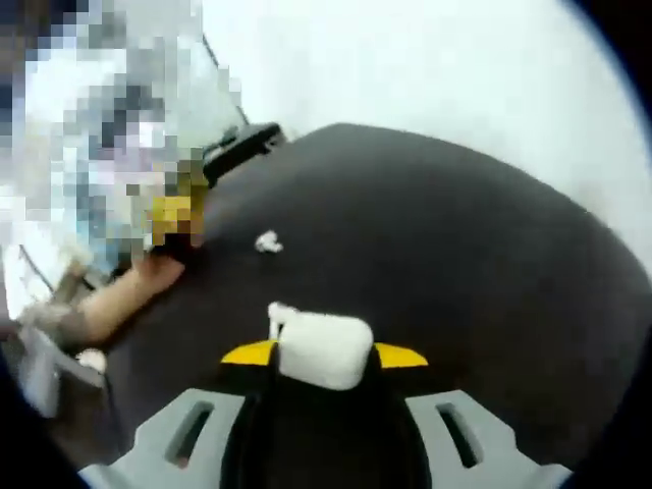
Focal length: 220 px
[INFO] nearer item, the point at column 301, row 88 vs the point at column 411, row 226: point at column 411, row 226
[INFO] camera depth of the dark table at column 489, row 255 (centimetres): 12.4
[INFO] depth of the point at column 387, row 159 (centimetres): 27.1
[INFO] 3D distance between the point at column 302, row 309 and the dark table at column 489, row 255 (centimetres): 14.5
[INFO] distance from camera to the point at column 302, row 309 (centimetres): 15.1
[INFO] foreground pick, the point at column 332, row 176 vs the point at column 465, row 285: point at column 465, row 285
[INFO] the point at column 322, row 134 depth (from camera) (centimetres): 47.4
